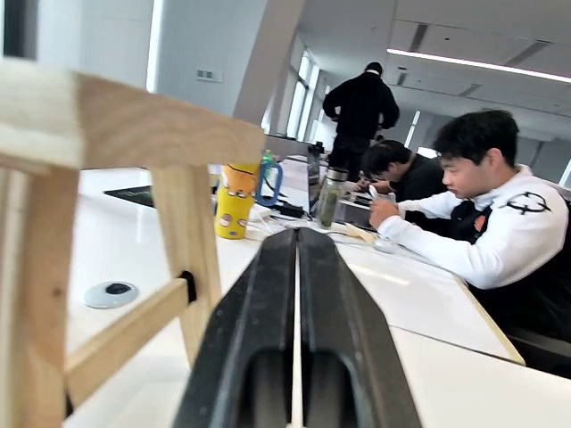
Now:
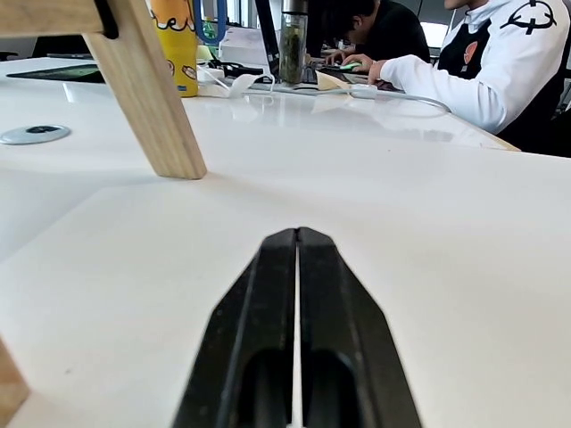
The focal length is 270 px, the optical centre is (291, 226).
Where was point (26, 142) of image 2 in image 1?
[103, 306]
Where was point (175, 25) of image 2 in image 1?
[241, 194]
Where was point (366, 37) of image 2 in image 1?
[399, 178]
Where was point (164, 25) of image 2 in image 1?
[233, 193]
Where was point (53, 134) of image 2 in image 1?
[124, 296]
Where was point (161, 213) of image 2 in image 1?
out of view
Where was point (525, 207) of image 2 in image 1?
out of view
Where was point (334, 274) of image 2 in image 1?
on the gripper
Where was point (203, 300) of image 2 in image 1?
out of view
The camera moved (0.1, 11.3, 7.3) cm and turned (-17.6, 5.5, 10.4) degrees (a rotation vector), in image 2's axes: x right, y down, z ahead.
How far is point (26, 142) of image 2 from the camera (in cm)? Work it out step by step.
Match in image 1: (103, 306)
Lens distortion: small
With the camera's turn undone = (103, 306) rotated by (17.6, -5.5, -10.4) degrees = (86, 259)
Shift in y = 259 - 142 = 117 px
Pixels from centre = 259 - 226 = 33 px
Depth = (focal length · move down - pixels from centre · move ahead) / shift = (270 · 11.3 - 33 · 7.3) / 117 = (3051 - 240.9) / 117 = 2810.1 / 117 = 24.0 cm
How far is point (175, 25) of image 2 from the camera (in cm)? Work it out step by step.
Match in image 1: (241, 194)
Lens distortion: small
With the camera's turn undone = (241, 194) rotated by (17.6, -5.5, -10.4) degrees = (194, 116)
Shift in y = 116 - 25 = 91 px
Pixels from centre = 116 - 226 = -110 px
Depth = (focal length · move down - pixels from centre · move ahead) / shift = (270 · 11.3 - (-110) · 7.3) / 91 = (3051 - (-803)) / 91 = 3854 / 91 = 42.4 cm
